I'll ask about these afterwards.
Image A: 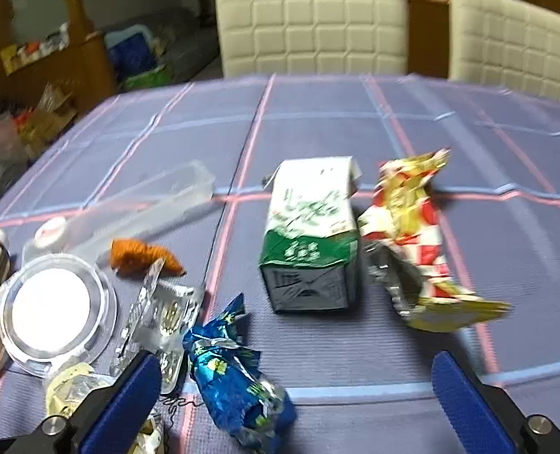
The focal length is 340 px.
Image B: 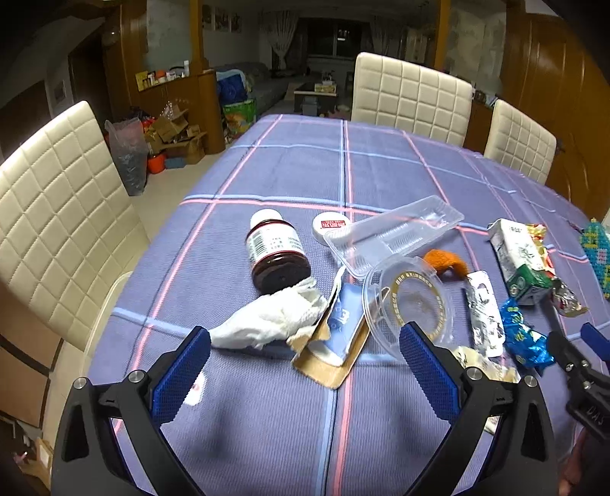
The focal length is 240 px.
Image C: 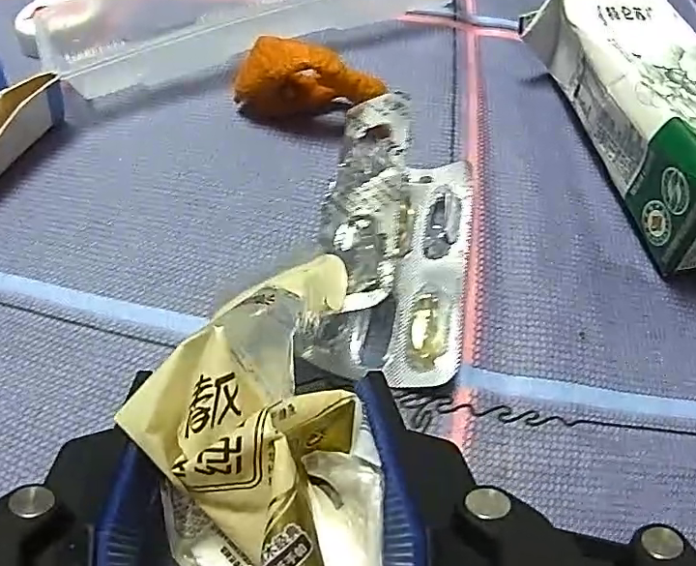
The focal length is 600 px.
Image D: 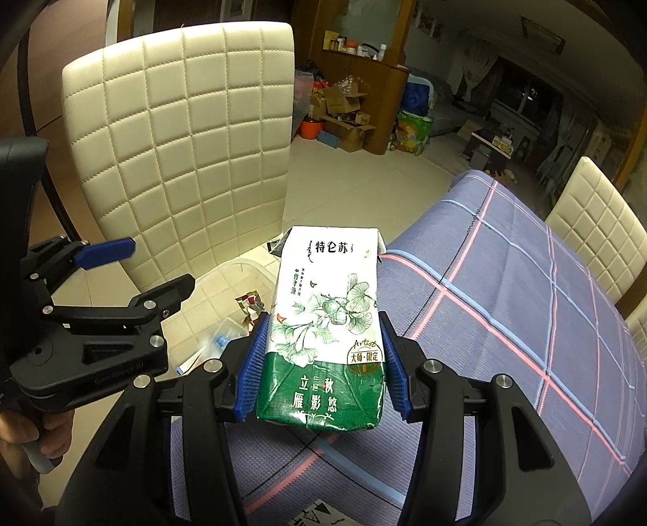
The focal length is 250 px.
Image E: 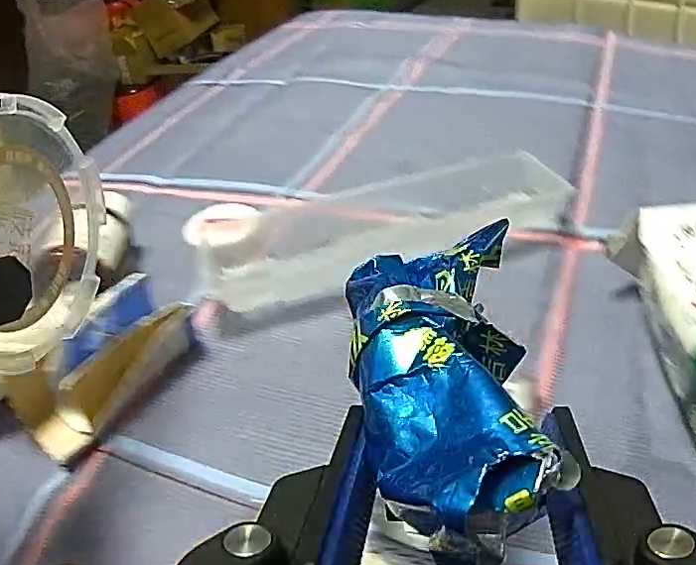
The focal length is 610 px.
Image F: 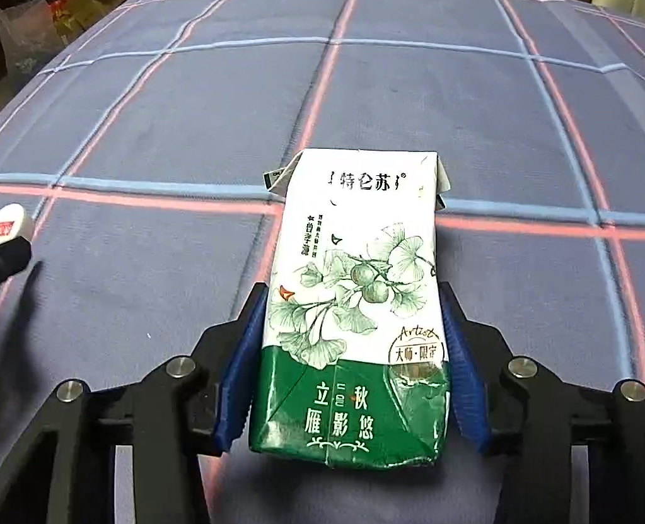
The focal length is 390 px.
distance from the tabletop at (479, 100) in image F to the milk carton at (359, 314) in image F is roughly 174 mm
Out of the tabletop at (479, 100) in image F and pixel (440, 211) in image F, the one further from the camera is the tabletop at (479, 100) in image F.
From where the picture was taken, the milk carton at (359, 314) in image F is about 103 mm away.
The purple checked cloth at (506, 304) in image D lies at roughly 204 mm from the camera.
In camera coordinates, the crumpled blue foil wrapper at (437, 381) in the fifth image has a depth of 98 mm.
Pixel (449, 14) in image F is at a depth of 281 mm.
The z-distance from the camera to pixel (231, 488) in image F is 112 mm.
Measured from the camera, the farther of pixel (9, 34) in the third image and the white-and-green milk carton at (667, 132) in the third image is pixel (9, 34) in the third image.
